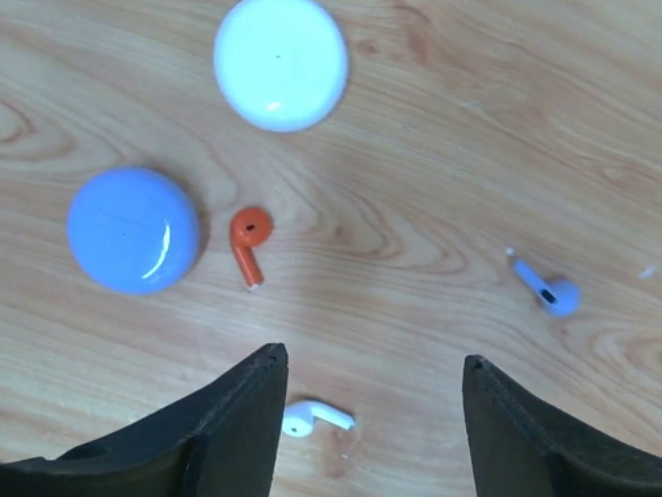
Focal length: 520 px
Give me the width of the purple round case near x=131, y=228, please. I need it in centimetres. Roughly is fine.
5 centimeters
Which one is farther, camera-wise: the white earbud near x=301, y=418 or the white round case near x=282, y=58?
The white earbud
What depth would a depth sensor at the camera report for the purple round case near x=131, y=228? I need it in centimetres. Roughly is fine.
19 centimeters
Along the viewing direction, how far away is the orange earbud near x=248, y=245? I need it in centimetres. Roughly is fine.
21 centimeters
